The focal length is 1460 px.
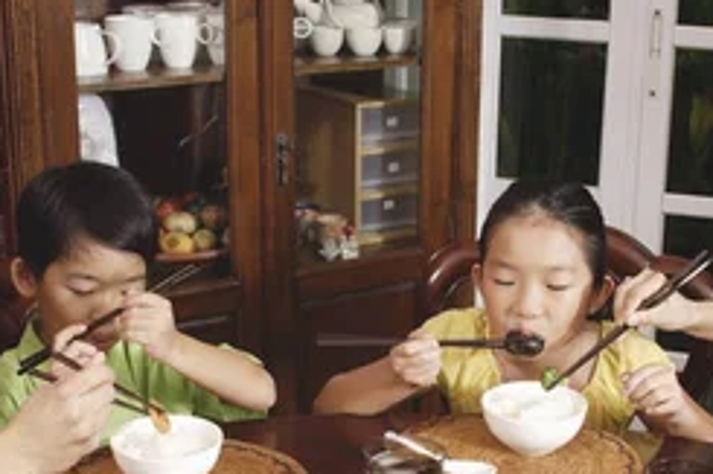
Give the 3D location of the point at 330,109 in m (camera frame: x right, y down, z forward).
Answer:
(-0.06, -0.30, 3.43)

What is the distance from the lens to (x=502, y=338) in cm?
216

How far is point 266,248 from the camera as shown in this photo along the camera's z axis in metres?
3.33

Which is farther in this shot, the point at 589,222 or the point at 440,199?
the point at 440,199

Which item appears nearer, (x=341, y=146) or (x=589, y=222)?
(x=589, y=222)

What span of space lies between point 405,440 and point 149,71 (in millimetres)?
1552

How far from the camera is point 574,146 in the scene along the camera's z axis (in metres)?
3.78

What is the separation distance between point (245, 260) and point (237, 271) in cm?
3

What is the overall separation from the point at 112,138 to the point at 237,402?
3.53 feet

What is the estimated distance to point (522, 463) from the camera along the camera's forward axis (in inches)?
74.7

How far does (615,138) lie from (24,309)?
180cm

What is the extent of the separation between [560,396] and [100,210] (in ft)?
2.41

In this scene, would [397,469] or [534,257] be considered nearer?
[397,469]

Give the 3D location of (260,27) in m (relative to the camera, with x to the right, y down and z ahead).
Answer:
(-0.21, -0.45, 3.21)

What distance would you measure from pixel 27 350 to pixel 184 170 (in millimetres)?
1113

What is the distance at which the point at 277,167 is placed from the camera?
3291 millimetres

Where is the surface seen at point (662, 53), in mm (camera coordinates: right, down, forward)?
(750, -448, 3596)

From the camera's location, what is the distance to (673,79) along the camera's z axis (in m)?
3.63

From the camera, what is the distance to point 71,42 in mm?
2981

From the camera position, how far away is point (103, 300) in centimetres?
220

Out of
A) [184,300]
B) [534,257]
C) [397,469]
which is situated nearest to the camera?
[397,469]

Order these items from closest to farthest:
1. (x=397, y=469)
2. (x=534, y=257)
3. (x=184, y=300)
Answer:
(x=397, y=469) < (x=534, y=257) < (x=184, y=300)

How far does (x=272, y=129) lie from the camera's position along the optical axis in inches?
128
